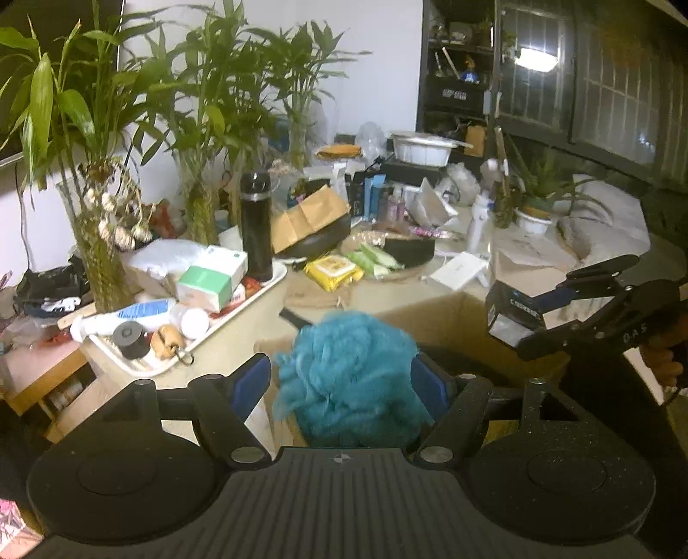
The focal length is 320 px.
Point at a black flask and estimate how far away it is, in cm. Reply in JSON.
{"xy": [256, 224], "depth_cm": 62.6}
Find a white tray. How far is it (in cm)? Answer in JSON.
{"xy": [241, 310], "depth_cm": 59.4}
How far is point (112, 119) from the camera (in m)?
0.381
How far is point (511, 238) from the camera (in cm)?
150.3
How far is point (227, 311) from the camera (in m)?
0.567
